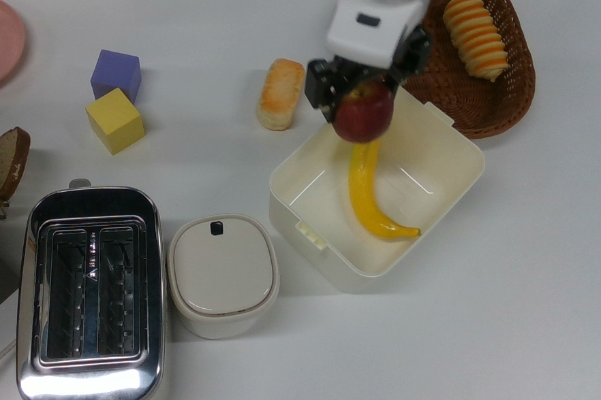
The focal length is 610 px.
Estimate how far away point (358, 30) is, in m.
0.558
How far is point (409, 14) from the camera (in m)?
0.554
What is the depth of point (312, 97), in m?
0.708
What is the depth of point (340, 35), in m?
0.560
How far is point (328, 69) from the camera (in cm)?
67.0
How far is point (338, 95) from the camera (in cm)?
70.6
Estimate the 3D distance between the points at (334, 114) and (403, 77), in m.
0.091
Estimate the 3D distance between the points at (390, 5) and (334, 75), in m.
0.153
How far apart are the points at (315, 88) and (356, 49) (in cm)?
12.7
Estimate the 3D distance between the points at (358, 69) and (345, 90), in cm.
2.9
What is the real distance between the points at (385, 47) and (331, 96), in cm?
16.1
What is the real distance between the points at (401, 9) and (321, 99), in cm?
16.5
